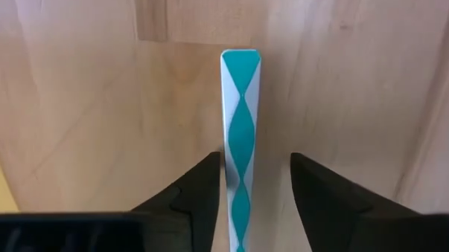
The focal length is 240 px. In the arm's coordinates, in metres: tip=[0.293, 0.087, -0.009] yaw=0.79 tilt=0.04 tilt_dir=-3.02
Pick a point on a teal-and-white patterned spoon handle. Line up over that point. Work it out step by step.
Teal-and-white patterned spoon handle: at (240, 156)
Going straight down, the gripper lands at: (256, 162)
Offset right in the picture ~ -0.007 m
Offset up in the picture ~ 0.009 m
Picture right, in the arm's axes = (cos(yaw), sin(yaw)) = (cos(0.79), sin(0.79)) = (0.704, 0.710)
Picture up, in the arm's axes = (-sin(yaw), cos(yaw)) = (-0.710, 0.704)
Move = offset right * picture right + offset up * picture up = -0.007 * (0.704, 0.710) + 0.009 * (-0.710, 0.704) = (-0.011, 0.001) m
New position = tip + move = (0.293, 0.087) + (-0.011, 0.001) = (0.282, 0.088) m
Length of the move = sqrt((-0.011)**2 + 0.001**2) = 0.011 m
Lined up before moving (within 0.02 m)? 0.011 < 0.02, so yes
